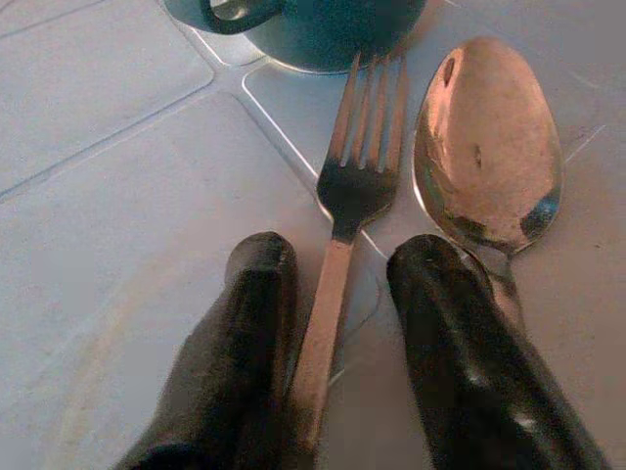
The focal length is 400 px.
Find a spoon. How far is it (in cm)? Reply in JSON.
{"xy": [489, 146], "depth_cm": 10.7}
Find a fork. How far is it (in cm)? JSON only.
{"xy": [362, 146], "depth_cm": 12.1}
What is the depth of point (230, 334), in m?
0.07
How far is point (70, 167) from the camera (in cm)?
12.5
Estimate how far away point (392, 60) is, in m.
0.15
